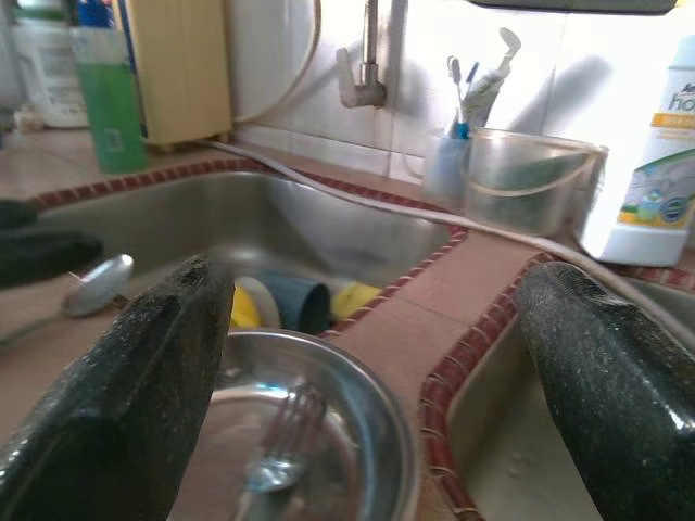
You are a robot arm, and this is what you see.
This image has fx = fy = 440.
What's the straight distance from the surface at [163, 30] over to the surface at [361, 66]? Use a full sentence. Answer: The vector from the surface at [163, 30] to the surface at [361, 66] has a length of 11.1 inches.
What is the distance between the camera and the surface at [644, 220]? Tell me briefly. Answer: The depth at the surface at [644, 220] is 14.3 inches.
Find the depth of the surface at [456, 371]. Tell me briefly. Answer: The depth at the surface at [456, 371] is 10.0 inches.
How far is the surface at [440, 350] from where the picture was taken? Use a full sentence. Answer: In this image, the depth of the surface at [440, 350] is roughly 10.5 inches.
